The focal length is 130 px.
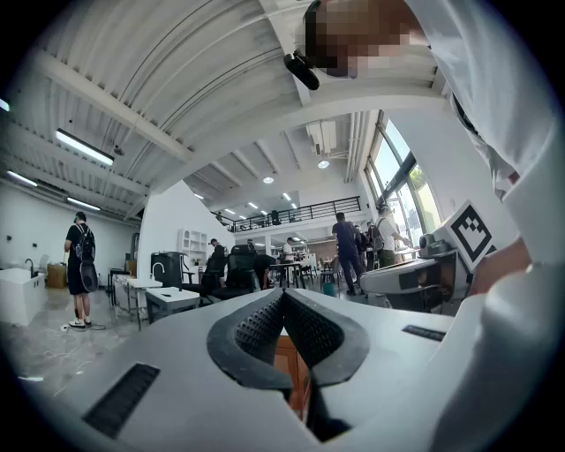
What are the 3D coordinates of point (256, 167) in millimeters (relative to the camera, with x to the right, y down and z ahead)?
(-1621, -3550, 7620)

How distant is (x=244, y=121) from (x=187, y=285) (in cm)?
274.5

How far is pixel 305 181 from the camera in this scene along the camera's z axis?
25.522 ft

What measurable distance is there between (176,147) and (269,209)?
7.18 meters

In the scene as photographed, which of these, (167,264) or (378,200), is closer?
(167,264)

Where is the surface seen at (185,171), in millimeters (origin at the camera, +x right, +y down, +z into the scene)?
(-1779, -987, 2019)

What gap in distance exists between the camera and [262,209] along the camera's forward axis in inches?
347.76

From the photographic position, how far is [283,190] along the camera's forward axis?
809.9cm

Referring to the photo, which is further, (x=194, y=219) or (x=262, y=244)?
(x=262, y=244)

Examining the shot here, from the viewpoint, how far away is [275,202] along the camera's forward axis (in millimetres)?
8623

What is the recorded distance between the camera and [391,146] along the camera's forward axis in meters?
2.99

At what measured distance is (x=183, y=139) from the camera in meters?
1.63

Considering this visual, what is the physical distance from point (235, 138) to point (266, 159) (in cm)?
600.0

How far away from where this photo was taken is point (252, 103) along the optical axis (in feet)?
4.32

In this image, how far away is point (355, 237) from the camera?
9.044 feet

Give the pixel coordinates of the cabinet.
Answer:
(288, 362)

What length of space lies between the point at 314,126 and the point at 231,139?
417.9 cm

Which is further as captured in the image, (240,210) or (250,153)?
(240,210)
